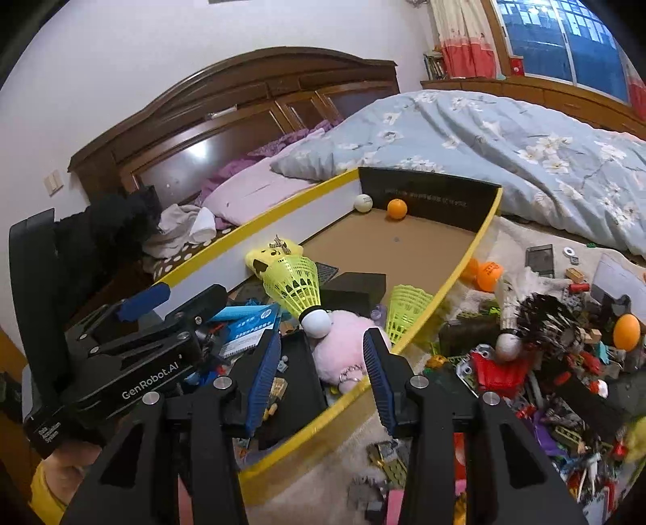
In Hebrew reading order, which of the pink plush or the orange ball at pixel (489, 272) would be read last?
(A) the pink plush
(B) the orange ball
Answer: A
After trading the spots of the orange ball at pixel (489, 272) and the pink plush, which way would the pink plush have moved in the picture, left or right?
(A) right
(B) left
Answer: A
